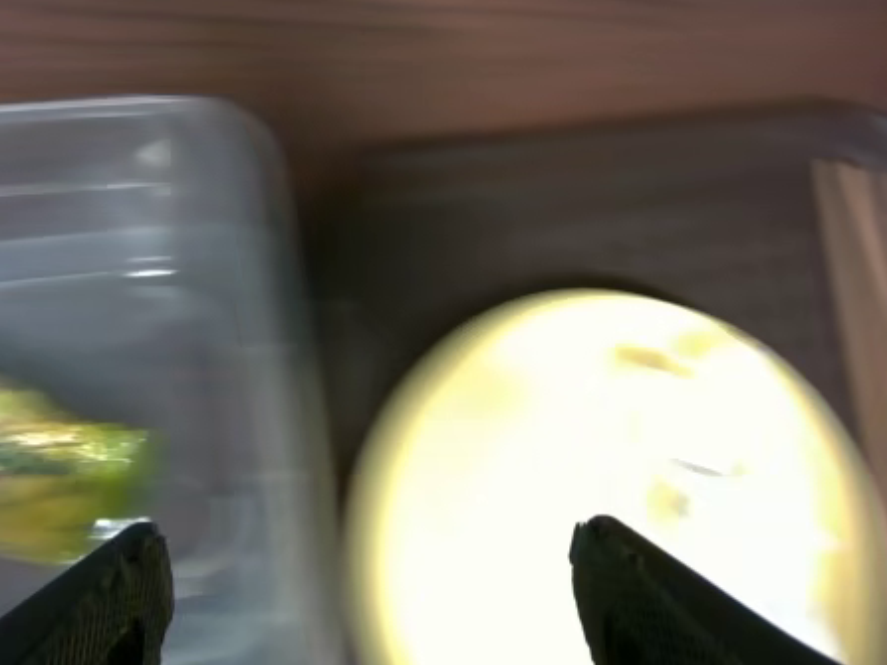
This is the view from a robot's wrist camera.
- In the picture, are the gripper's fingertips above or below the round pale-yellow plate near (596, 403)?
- below
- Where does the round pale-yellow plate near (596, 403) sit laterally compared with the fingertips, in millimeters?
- 87 mm to the right
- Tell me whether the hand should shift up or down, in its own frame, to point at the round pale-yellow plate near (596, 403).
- down
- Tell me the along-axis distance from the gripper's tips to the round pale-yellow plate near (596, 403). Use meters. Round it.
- 0.13 m
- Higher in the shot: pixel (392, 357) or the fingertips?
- pixel (392, 357)
